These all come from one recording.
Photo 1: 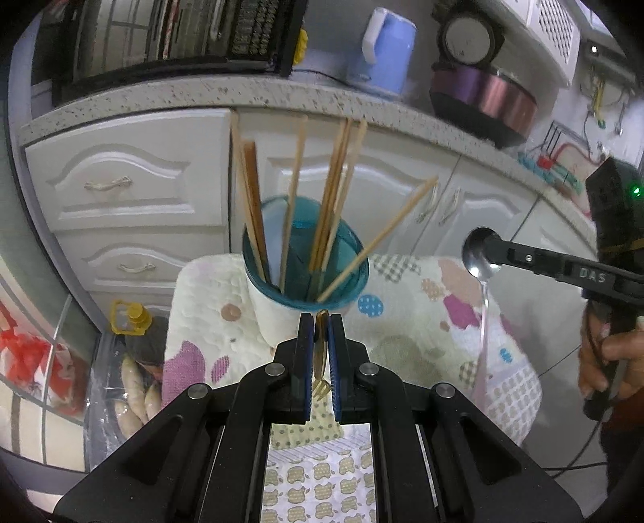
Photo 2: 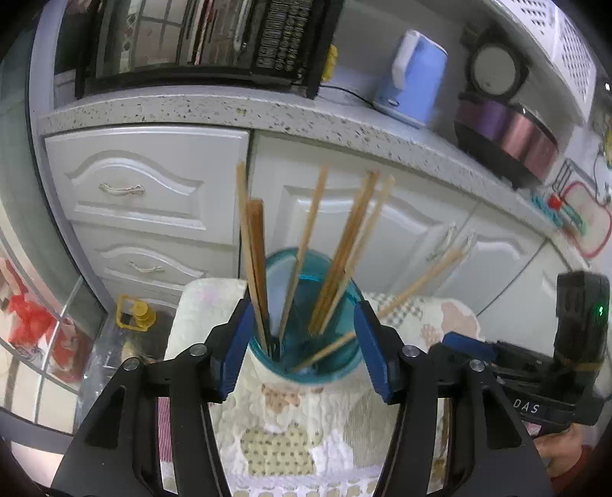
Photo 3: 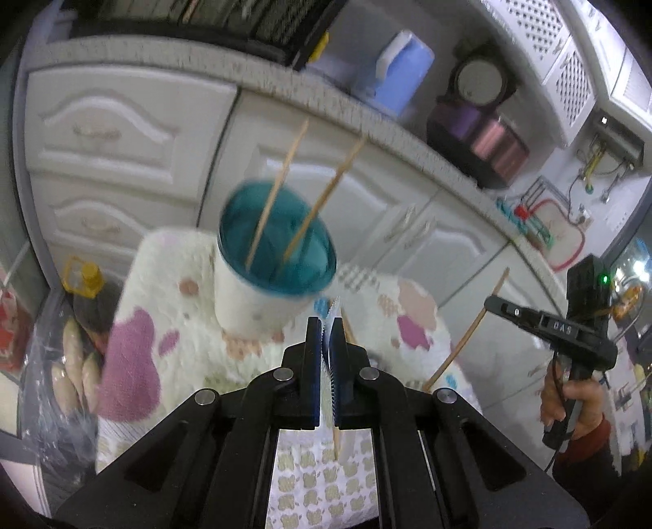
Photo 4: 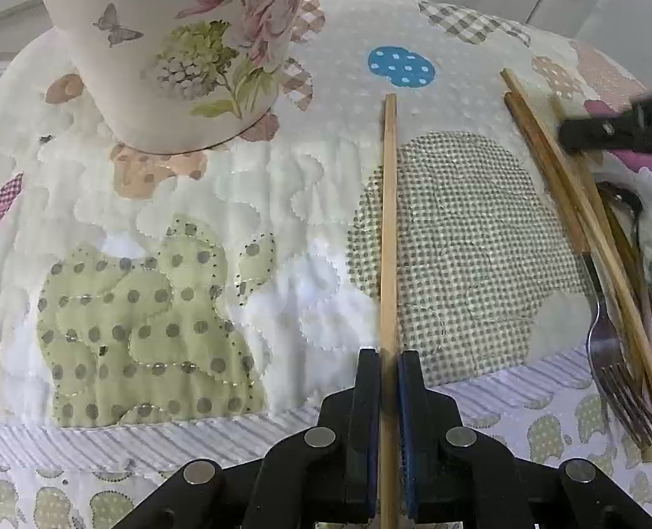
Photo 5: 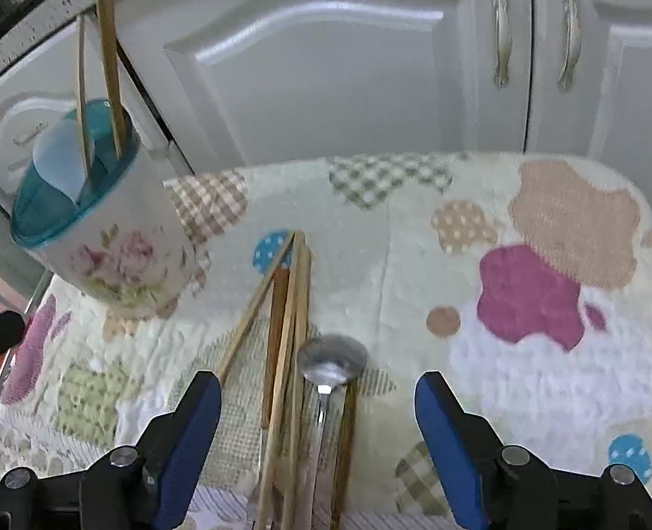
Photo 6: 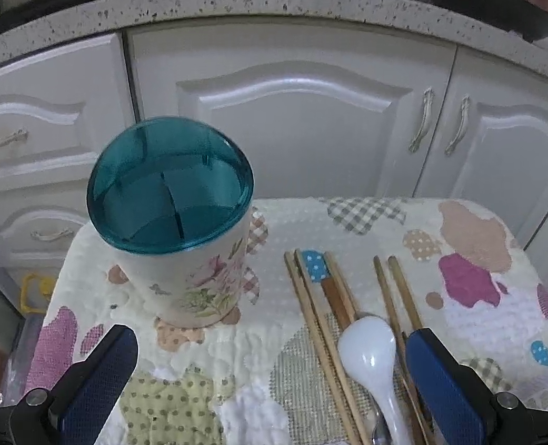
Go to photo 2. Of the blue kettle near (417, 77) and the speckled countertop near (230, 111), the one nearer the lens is the speckled countertop.
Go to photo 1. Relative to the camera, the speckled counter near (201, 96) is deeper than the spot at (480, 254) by 3.5 inches.
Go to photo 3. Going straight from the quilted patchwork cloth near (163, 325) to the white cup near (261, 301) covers 5.1 inches.
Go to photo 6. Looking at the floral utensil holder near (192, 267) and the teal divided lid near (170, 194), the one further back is the teal divided lid.
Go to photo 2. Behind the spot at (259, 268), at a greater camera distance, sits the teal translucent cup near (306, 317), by 2.6 inches.
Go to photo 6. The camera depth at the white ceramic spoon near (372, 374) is 8.5 inches.
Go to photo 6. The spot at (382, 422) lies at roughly 8.2 inches from the camera.
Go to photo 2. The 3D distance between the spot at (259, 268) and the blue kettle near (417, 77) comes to 21.7 inches.
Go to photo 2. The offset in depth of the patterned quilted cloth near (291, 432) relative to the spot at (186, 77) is -3.1 inches.
